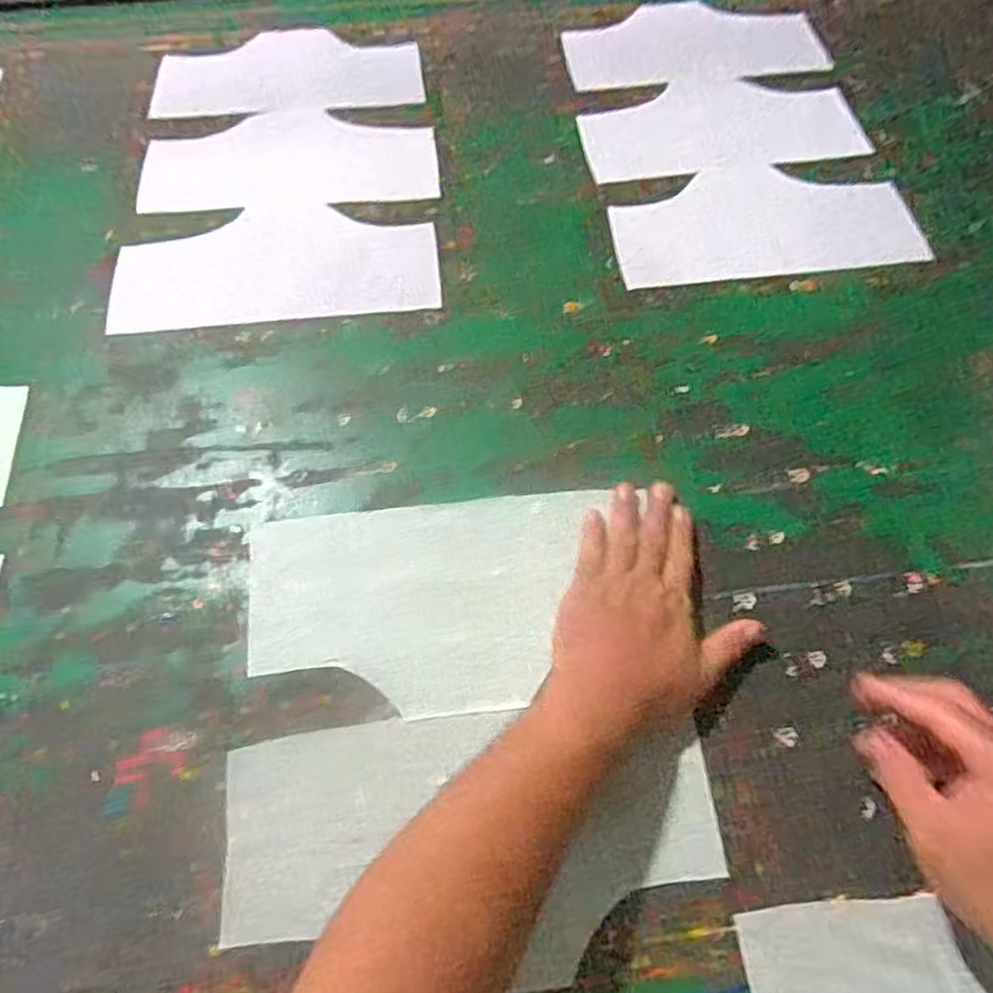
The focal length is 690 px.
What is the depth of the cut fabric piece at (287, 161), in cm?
75.1
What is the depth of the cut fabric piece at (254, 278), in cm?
67.7
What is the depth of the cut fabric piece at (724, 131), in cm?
78.1
